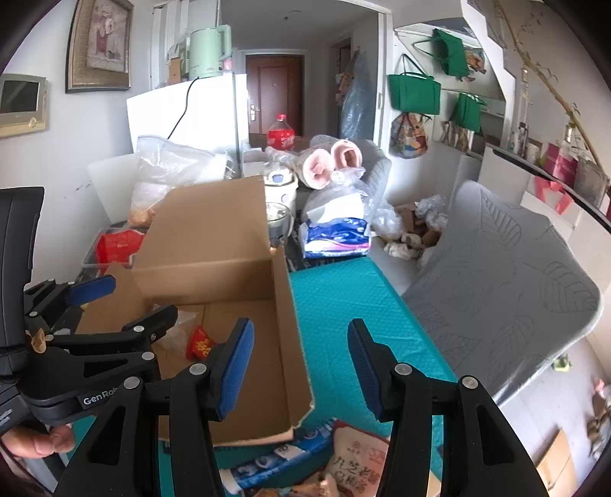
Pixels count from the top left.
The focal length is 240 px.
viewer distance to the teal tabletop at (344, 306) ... 38.1 centimeters
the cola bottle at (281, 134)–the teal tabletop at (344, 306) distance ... 60.5 centimeters
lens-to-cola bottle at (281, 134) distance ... 70.1 centimeters
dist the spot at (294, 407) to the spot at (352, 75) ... 241.2 centimeters
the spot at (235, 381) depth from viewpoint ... 8.5 centimeters
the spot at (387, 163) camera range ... 49.1 centimeters
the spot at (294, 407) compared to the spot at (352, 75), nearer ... the spot at (294, 407)
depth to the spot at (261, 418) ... 23.2 centimeters
